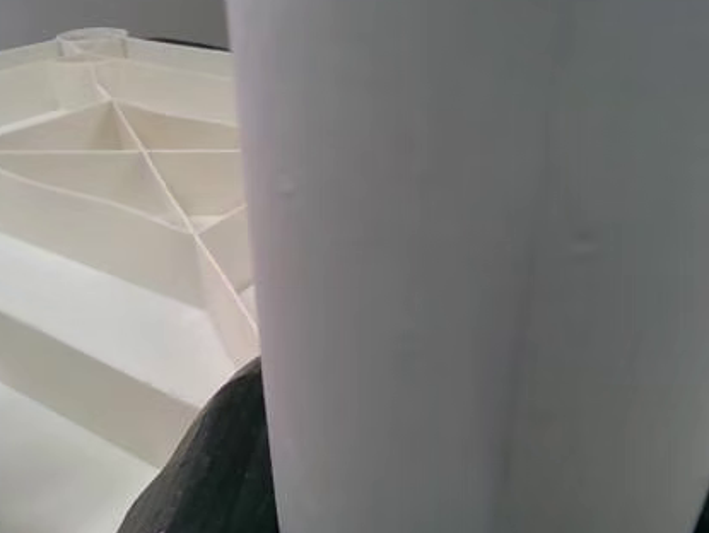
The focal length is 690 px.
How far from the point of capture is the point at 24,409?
7.84 inches

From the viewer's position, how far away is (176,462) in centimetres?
6.6

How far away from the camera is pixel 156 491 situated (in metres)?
0.063

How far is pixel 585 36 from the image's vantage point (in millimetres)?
45

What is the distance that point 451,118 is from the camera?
0.048 meters

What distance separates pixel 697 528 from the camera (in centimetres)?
5.6

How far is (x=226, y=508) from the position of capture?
5.8cm

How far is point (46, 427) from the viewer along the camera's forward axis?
19.4 centimetres
